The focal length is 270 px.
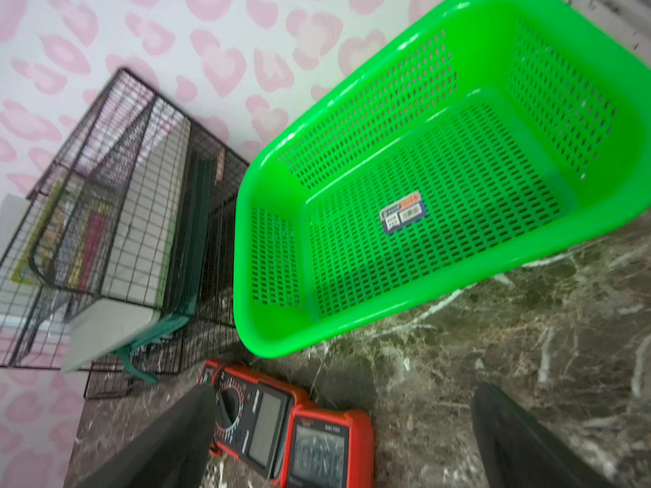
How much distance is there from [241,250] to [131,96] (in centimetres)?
28.5

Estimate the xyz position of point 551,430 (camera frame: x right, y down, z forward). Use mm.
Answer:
(172, 132, 197)

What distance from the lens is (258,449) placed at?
311mm

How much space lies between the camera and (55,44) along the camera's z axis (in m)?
0.359

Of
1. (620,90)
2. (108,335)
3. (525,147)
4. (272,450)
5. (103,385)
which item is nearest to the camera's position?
(620,90)

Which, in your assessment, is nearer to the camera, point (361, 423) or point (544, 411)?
point (544, 411)

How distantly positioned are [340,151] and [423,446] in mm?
330

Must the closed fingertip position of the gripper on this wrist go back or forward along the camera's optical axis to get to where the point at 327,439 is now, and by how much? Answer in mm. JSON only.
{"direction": "forward", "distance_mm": 154}

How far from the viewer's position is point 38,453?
63.8 cm

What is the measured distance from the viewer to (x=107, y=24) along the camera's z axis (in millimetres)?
348

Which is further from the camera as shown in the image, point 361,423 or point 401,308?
point 361,423

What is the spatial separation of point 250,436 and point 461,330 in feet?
0.861

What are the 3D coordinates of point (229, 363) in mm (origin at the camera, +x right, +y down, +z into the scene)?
(-132, 155, 388)

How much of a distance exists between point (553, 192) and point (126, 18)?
0.508 metres

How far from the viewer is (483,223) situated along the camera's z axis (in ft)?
0.890

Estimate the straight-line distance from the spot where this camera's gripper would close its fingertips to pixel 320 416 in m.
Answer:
0.195

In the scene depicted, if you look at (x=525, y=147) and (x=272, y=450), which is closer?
(x=525, y=147)

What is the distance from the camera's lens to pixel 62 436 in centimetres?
67.3

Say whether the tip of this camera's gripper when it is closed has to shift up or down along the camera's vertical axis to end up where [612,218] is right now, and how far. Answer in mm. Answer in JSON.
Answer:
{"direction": "up", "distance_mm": 65}

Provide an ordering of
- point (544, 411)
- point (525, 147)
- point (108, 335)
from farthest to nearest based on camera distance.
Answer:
point (108, 335) → point (525, 147) → point (544, 411)

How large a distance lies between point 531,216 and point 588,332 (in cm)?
10.1

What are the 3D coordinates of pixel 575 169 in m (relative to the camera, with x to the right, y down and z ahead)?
(0.218, -0.061, 0.225)

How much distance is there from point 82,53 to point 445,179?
0.478m

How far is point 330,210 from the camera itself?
0.401 meters

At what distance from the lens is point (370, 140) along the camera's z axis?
371mm

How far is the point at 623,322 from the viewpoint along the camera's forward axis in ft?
0.629

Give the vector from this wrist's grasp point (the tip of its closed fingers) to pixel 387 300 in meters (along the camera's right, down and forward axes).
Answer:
(0.041, -0.010, 0.114)
